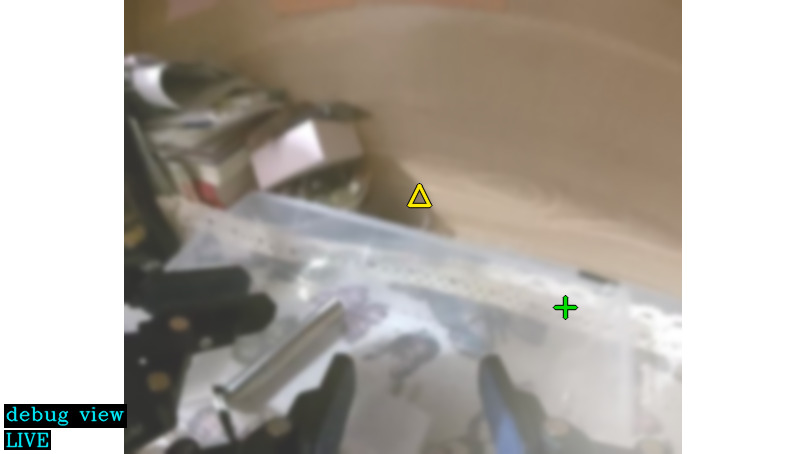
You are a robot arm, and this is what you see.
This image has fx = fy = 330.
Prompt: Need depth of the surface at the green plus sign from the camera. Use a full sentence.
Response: The image puts the surface at the green plus sign at a depth of 22.2 cm.

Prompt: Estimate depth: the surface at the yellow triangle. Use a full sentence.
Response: The camera is separated from the surface at the yellow triangle by 31.9 cm.

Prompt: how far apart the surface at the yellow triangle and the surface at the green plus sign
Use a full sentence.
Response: distance from the surface at the yellow triangle to the surface at the green plus sign is roughly 16.8 cm

